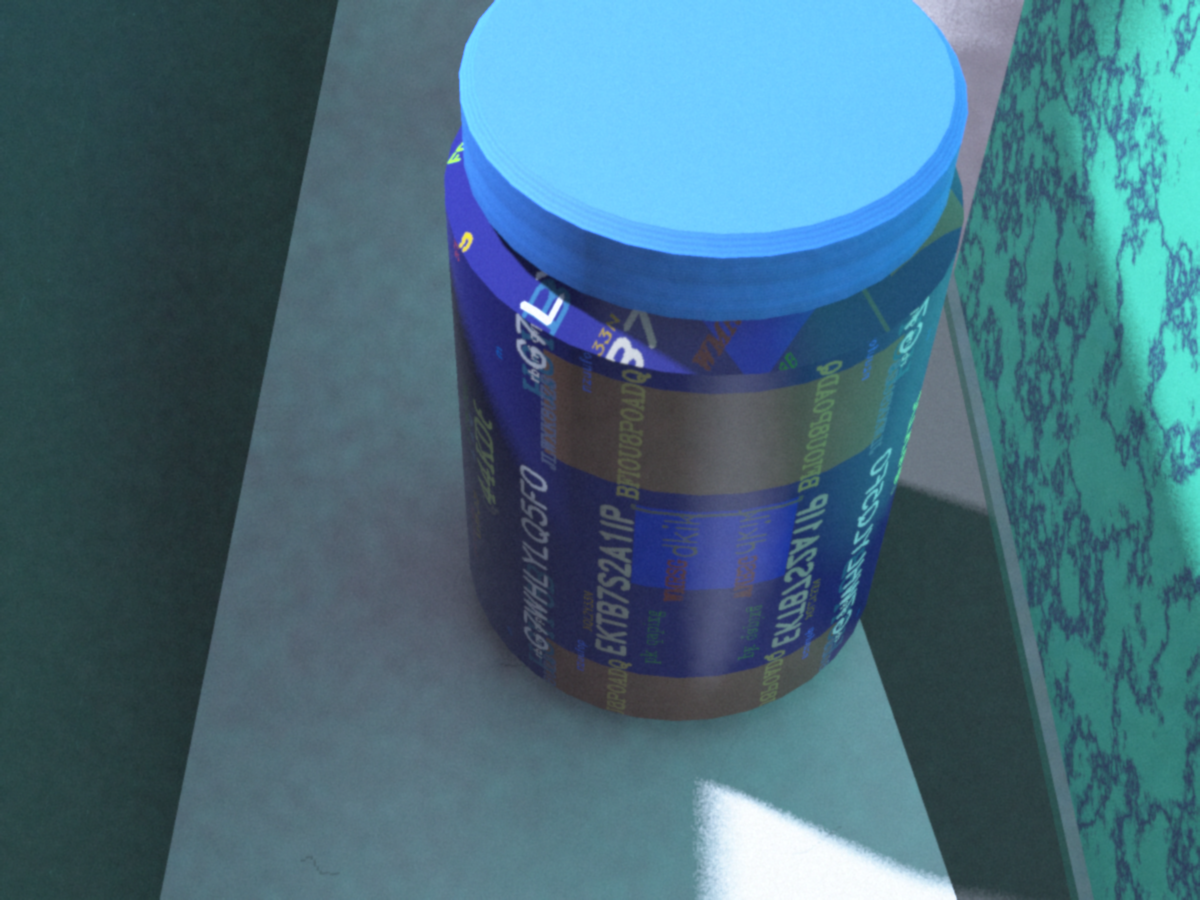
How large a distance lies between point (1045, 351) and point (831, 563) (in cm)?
98.3

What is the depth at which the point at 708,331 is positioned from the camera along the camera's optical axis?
0.21 meters

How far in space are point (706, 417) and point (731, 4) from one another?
5.7 centimetres

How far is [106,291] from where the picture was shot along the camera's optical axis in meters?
0.23

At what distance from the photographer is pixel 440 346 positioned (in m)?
0.34

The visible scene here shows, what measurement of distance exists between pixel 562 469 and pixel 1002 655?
0.10m

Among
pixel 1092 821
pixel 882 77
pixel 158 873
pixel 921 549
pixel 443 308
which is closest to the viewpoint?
pixel 882 77

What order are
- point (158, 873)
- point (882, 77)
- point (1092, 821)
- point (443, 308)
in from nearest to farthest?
point (882, 77), point (158, 873), point (443, 308), point (1092, 821)

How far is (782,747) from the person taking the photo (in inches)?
11.24

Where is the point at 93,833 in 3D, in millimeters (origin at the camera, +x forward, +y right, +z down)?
(229, -69, 52)

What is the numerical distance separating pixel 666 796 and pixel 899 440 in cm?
7.4

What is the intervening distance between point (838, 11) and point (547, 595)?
0.10m

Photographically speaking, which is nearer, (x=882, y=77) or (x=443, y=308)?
(x=882, y=77)

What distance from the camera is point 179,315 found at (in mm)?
267

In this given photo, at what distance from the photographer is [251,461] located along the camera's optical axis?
322mm

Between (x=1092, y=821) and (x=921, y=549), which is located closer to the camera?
(x=921, y=549)

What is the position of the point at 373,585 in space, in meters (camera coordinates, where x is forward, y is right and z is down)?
(0.305, -0.041, 0.024)

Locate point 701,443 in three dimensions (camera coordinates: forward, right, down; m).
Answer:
(0.224, 0.013, -0.001)

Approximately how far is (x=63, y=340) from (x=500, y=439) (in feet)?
0.21

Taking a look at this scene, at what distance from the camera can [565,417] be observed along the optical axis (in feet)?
0.75

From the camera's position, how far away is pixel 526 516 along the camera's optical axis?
0.25 metres

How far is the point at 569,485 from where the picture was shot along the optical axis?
0.786 feet
